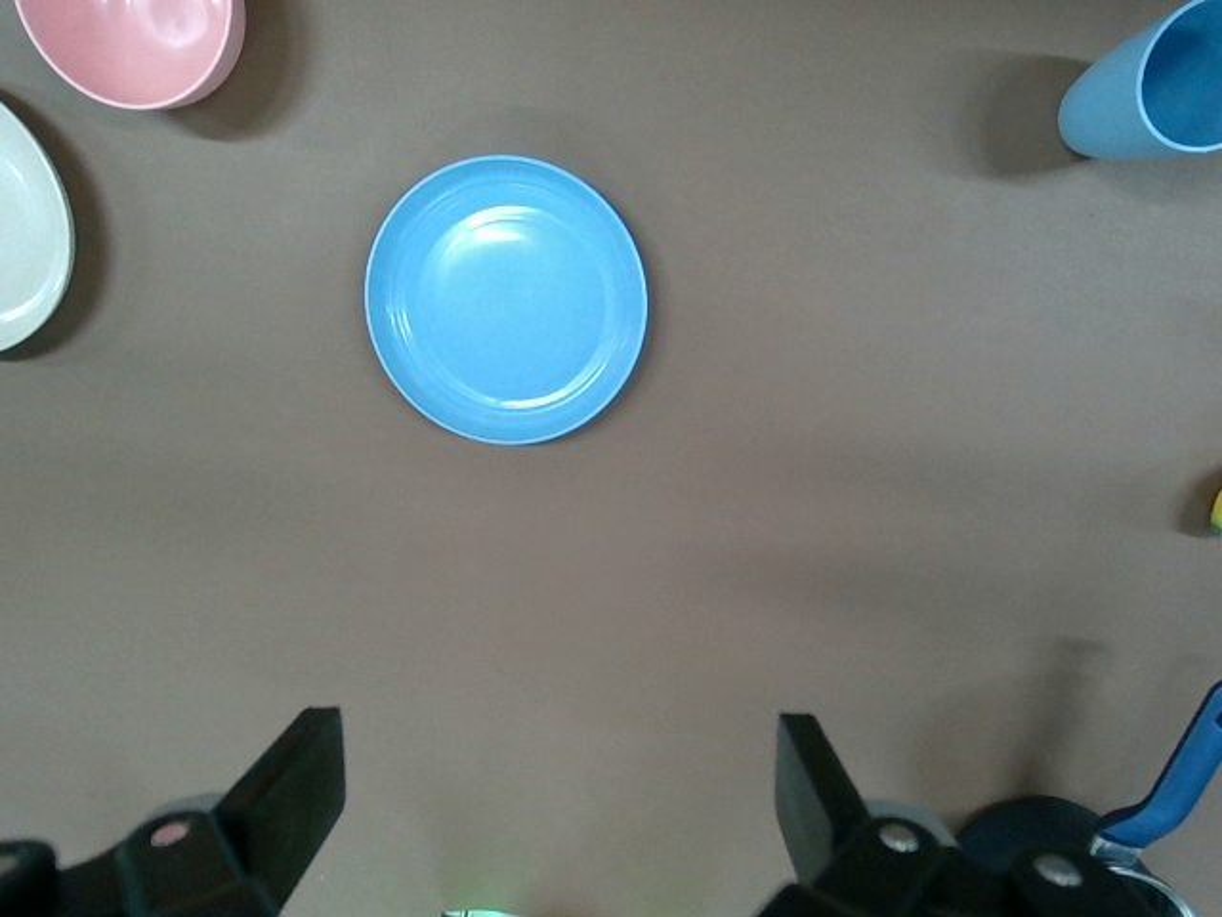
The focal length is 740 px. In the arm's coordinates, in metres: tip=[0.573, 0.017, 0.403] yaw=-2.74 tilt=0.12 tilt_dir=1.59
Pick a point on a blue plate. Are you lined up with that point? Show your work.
Blue plate: pixel (506, 300)
Where the gripper would land: (620, 418)
Offset right in the picture ~ -0.082 m
Offset up in the picture ~ 0.087 m
Picture right, in the arm's axes = (cos(yaw), sin(yaw)) = (cos(-2.74), sin(-2.74)) = (-0.920, -0.391)
Picture up, in the arm's axes = (-sin(yaw), cos(yaw)) = (0.391, -0.920)
Move = offset right * picture right + offset up * picture up = -0.082 * (-0.920, -0.391) + 0.087 * (0.391, -0.920) = (0.109, -0.048) m
Goal = tip + move = (0.573, 0.017) + (0.109, -0.048) = (0.682, -0.031) m
Distance to move = sqrt(0.109**2 + (-0.048)**2) = 0.119 m
Lined up (within 0.02 m)? 0.119 >= 0.02, so no
